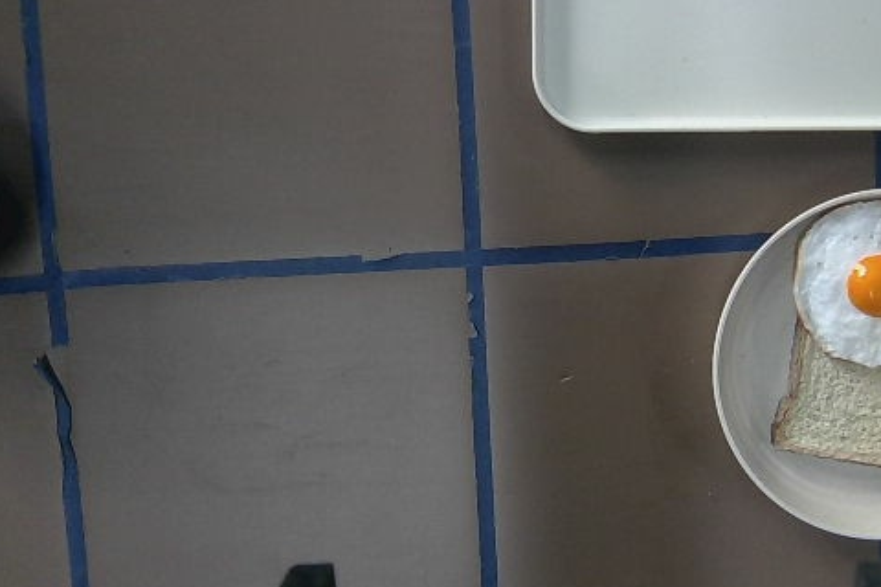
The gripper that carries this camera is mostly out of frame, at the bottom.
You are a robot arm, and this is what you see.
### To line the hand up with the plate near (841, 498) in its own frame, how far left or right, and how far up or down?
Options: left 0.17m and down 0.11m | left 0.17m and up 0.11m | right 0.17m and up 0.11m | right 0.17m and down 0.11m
right 0.17m and down 0.11m

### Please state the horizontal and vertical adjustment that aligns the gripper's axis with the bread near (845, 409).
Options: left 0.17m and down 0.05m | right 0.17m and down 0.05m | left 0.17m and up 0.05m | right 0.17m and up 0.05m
right 0.17m and down 0.05m

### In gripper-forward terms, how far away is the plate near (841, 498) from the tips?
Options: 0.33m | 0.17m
0.33m

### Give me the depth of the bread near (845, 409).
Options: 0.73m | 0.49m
0.49m

